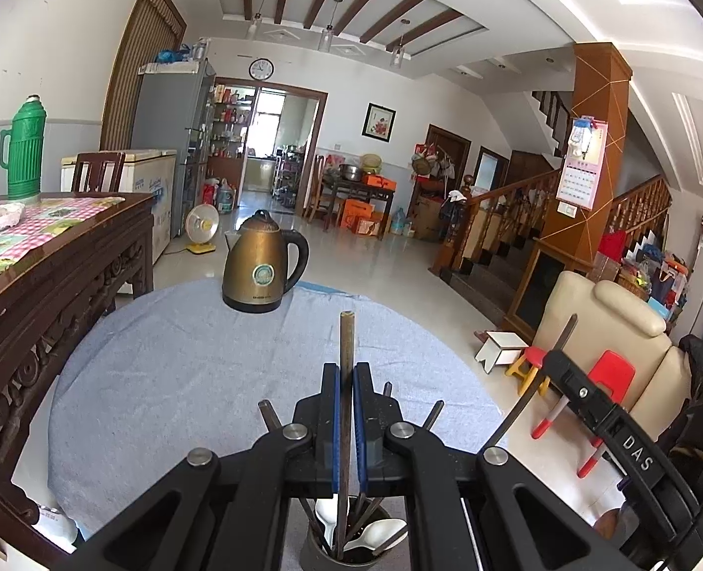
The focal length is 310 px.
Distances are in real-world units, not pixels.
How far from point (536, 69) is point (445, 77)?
1.874m

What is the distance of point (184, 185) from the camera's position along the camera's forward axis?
8.000 feet

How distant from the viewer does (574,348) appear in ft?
4.720

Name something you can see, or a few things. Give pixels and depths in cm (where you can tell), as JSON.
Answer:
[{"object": "green thermos", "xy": [25, 151]}, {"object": "bronze electric kettle", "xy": [262, 265], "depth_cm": 66.9}, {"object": "round cloth-covered table", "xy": [168, 375], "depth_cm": 44.0}, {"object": "dark grey utensil cup", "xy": [342, 555]}, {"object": "cream sofa", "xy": [589, 314], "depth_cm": 138.1}, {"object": "carved wooden table", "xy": [44, 275]}]

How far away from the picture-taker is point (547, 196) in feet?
10.322

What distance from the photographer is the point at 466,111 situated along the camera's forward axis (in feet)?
14.778

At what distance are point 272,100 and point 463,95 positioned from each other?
324.0 cm

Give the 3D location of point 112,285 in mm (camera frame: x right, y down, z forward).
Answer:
(-604, -6, 598)

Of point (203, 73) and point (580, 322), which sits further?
point (203, 73)

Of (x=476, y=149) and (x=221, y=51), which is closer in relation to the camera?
(x=221, y=51)

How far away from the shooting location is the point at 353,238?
3986 millimetres

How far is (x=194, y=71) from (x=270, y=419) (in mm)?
3026

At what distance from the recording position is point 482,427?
19.78 inches

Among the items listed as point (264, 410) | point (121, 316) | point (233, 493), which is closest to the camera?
point (233, 493)

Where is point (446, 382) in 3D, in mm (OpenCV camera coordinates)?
(209, 211, 621)

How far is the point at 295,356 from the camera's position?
0.590 metres

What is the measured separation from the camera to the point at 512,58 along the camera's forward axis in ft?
8.335

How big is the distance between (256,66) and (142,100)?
2180 mm
